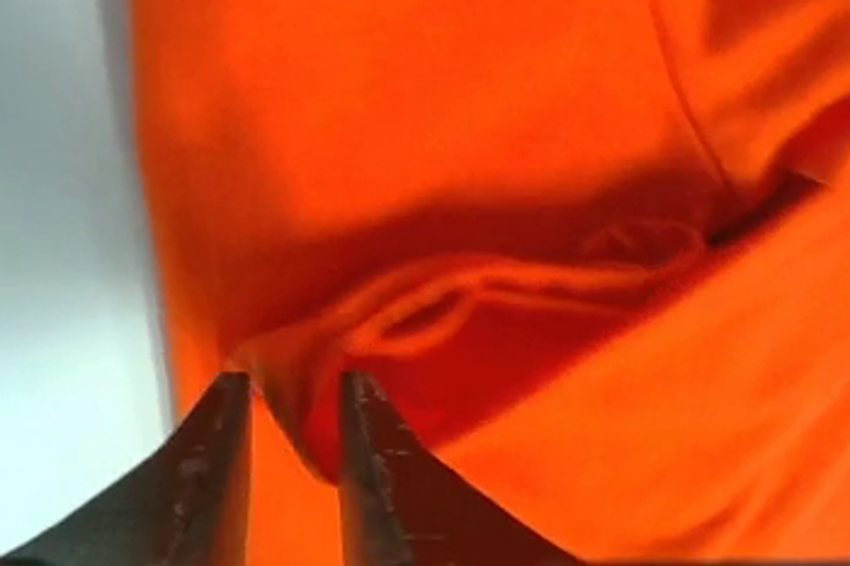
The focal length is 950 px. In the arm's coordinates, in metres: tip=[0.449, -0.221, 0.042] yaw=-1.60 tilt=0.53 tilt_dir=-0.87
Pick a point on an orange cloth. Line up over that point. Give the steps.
Orange cloth: at (588, 91)
Where the gripper would land: (235, 314)
Error right in the image: about 0.072 m
Error up in the image: about 0.031 m
Image right, in the arm's axes = (cos(yaw), sin(yaw)) = (cos(-1.60), sin(-1.60)) = (-0.029, -1.000)
Image up, in the arm's axes = (-sin(yaw), cos(yaw)) = (1.000, -0.029)
Move = error right * image right + error up * image up = 0.072 * (-0.029, -1.000) + 0.031 * (1.000, -0.029) = (0.029, -0.073) m
New position = tip + move = (0.449, -0.221) + (0.029, -0.073) = (0.478, -0.294) m
Distance to move = sqrt(0.029^2 + (-0.073)^2) = 0.079 m
Lined up before moving (within 0.02 m)? 0.079 >= 0.02, so no
